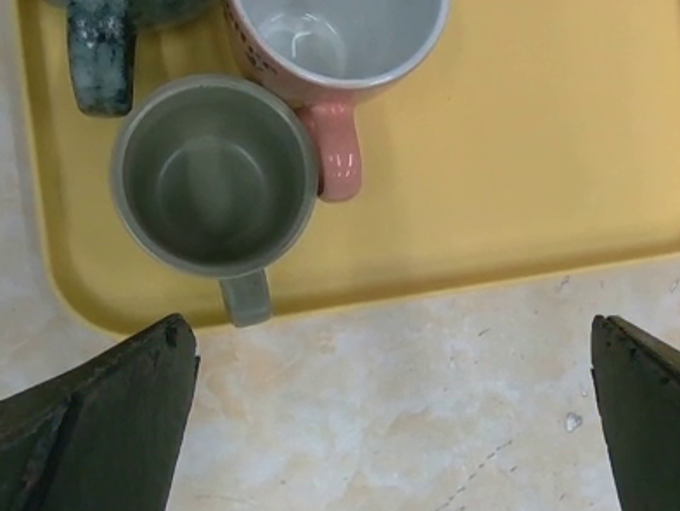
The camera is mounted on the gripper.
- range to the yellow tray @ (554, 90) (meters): 0.309
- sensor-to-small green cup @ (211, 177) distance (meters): 0.270
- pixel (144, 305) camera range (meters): 0.267
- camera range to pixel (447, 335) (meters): 0.295
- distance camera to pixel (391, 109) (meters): 0.292
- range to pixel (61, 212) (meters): 0.262
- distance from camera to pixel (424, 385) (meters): 0.292
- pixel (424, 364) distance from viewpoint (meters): 0.293
